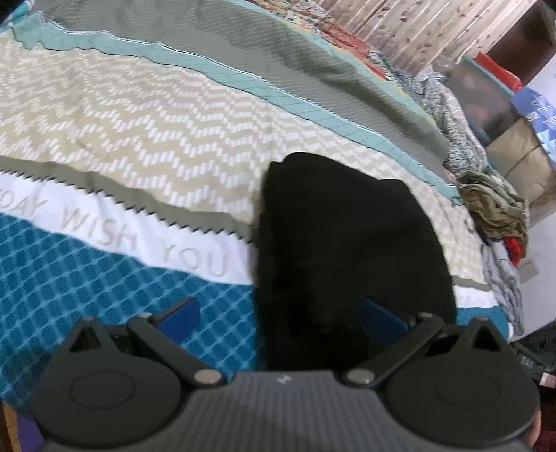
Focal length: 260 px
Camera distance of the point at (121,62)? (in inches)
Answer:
Approximately 10.3 in.
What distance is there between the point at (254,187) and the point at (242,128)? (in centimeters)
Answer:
Approximately 10.6 cm.
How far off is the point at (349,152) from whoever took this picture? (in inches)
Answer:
Approximately 16.6 in.
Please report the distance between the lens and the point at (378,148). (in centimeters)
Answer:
Approximately 50.6 cm.
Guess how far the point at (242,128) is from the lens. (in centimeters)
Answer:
Approximately 30.6 cm.
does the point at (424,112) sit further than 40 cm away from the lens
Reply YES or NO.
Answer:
YES.
